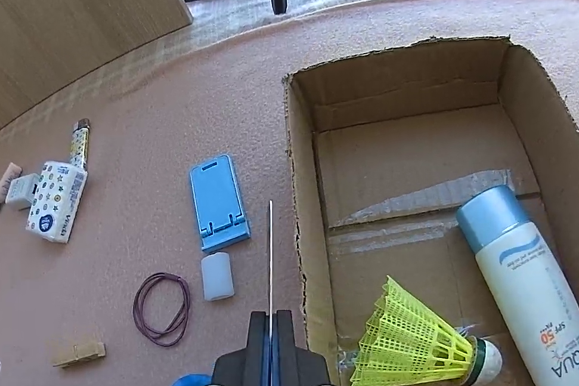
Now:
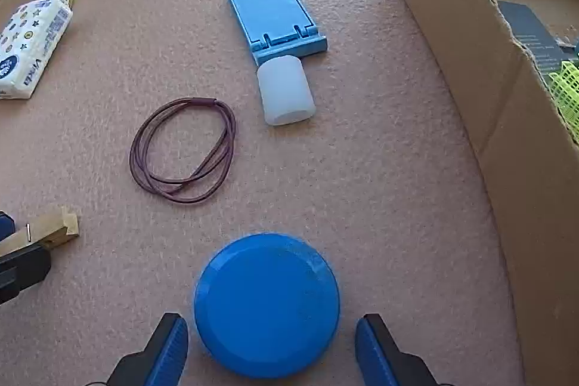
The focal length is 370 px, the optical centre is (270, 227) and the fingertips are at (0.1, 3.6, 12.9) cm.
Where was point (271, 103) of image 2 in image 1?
[207, 288]
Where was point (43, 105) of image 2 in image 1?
[76, 252]
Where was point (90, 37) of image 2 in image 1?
[103, 194]
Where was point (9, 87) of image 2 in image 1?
[50, 238]
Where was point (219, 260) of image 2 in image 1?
out of view
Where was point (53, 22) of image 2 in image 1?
[73, 185]
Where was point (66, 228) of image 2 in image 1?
[97, 353]
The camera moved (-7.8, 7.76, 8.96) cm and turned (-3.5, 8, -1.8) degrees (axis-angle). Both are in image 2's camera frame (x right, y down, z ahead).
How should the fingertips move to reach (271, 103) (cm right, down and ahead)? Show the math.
Match in image 1: (207, 288)
Lens distortion: small
Without the rotation = (207, 288) rotated by (3.5, -8, 1.8) degrees = (151, 264)
Shift in y = 264 - 103 = 161 px
Pixels from centre = 264 - 227 = 37 px
Depth = (focal length * move down - pixels from centre * move ahead) / shift = (370 * 7.76 - 37 * 8.96) / 161 = (2871.2 - 331.52) / 161 = 2539.68 / 161 = 15.8 cm
Right of the camera ~ 0.1 cm
Down from the camera ~ -5.5 cm
Offset = (right, down, depth) - fingertips = (0.1, -5.5, 15.8) - (0.1, 3.6, 12.9) = (0.0, -9.1, 2.9) cm
Would closing now pinch that exact spot? no
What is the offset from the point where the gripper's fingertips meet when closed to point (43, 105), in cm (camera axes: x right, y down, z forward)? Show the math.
Match in image 1: (76, 252)
Lens distortion: too large to triangulate
Estimated depth ~ 19.5 cm
Right of the camera ~ -14.5 cm
Down from the camera ~ -7.8 cm
Offset = (right, down, depth) - fingertips = (-14.5, -7.8, 19.5) - (0.1, 3.6, 12.9) = (-14.6, -11.4, 6.6) cm
Would closing now pinch that exact spot? no
